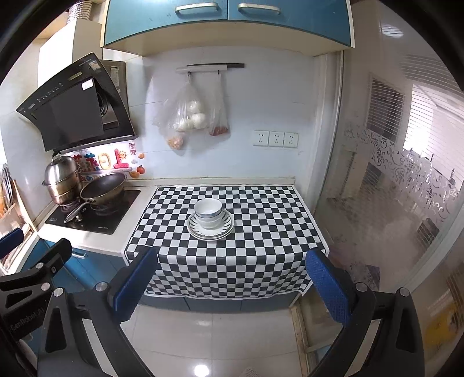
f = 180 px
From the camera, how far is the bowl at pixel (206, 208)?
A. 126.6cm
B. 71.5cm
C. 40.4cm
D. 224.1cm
B
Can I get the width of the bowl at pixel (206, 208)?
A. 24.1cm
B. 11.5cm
B
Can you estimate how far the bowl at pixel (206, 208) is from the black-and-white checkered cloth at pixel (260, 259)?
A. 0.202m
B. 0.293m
B
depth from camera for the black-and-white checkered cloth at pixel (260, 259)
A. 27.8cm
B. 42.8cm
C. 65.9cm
C
